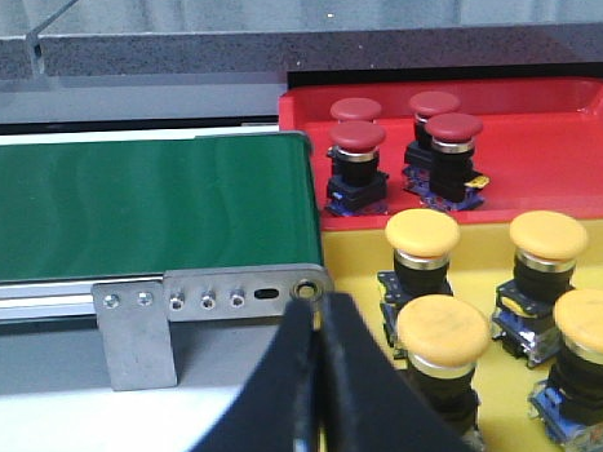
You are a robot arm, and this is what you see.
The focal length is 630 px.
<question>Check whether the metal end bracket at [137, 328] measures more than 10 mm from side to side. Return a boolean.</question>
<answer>True</answer>
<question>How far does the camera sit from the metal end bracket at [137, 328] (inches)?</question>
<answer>It's 12.3 in away.</answer>
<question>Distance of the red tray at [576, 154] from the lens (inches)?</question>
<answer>I'd estimate 21.8 in.</answer>
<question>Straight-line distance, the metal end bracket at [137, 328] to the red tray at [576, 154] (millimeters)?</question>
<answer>About 406 mm.</answer>
